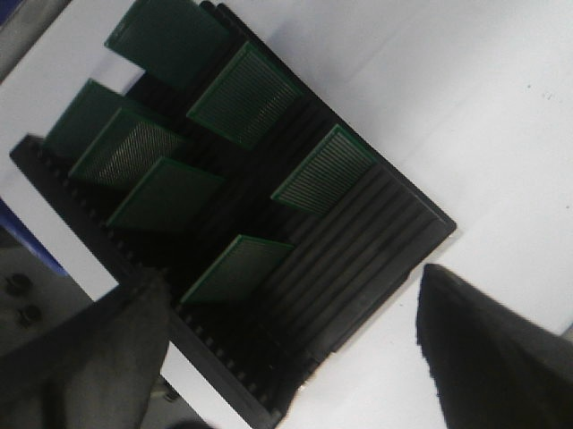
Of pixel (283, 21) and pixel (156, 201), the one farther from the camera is pixel (283, 21).
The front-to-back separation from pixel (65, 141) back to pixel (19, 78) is 10 cm.
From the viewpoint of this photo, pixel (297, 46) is 37 cm away.
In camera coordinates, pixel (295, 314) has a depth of 34 cm.
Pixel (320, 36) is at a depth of 36 cm.
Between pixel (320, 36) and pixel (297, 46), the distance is 2 cm.
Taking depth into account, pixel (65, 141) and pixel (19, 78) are 15 cm apart.
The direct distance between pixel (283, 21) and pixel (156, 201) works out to 19 cm.
